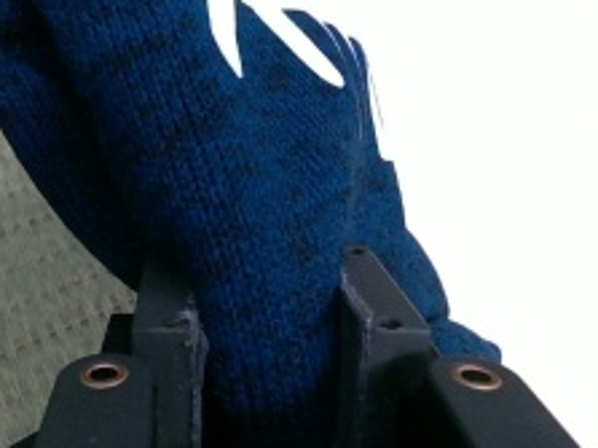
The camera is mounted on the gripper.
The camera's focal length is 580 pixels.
shallower of pixel (583, 304) and pixel (323, 304): pixel (323, 304)
pixel (580, 366)/the blue knit at (226, 154) closer to camera: blue knit at (226, 154)
pixel (352, 427) depth from viewpoint (cm): 8.2
depth order pixel (336, 12) vs pixel (435, 430) - farther: pixel (336, 12)
depth reading for pixel (73, 355) (cm): 33.2
